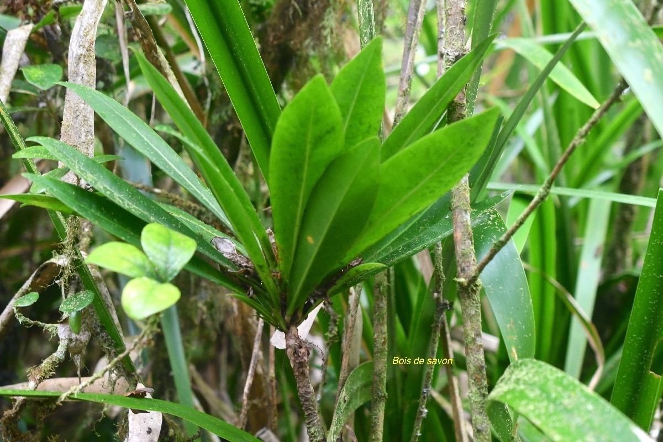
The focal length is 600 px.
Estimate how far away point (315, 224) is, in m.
0.391
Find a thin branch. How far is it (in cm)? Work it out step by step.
Location: (548, 180)
Opposite edges: (468, 283), (624, 80)
Size in pixels = √((624 − 468)² + (283 − 80)²) = 256 px
Actual size ≈ 15.9 cm
Depth = focal length × actual size / size in pixels = 600 × 15.9 / 256 = 37.3 cm
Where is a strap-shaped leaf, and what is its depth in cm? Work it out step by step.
Location: (215, 174)
Opposite edges: (138, 53), (275, 301)
Size in pixels = √((275 − 138)² + (301 − 53)²) = 283 px
Actual size ≈ 18.1 cm
Depth = focal length × actual size / size in pixels = 600 × 18.1 / 283 = 38.4 cm
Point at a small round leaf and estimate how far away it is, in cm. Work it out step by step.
Location: (122, 259)
Opposite edges: (92, 251), (153, 268)
Size in pixels = √((153 − 92)² + (268 − 251)²) = 63 px
Actual size ≈ 3.6 cm
Depth = focal length × actual size / size in pixels = 600 × 3.6 / 63 = 34.3 cm
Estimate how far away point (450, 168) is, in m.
0.373
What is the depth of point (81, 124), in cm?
52.9
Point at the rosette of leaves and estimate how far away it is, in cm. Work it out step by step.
Location: (302, 179)
Opposite edges: (53, 196), (481, 153)
Size in pixels = √((481 − 53)² + (196 − 153)²) = 430 px
Actual size ≈ 28.7 cm
Depth = focal length × actual size / size in pixels = 600 × 28.7 / 430 = 40.0 cm
